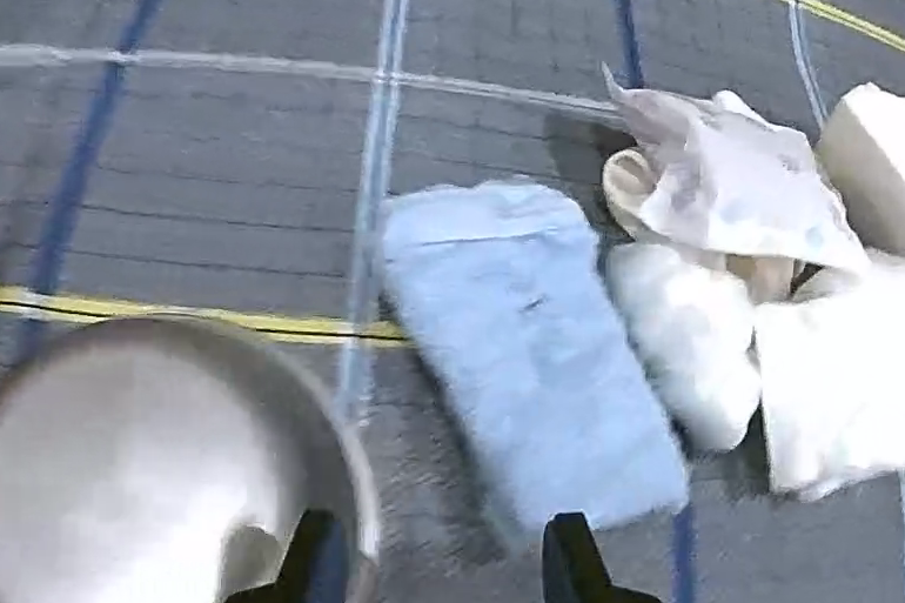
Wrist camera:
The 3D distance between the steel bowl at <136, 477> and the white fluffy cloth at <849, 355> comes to 204 millimeters.
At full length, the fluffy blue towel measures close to 99 millimeters.
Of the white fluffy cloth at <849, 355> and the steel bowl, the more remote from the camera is the white fluffy cloth.
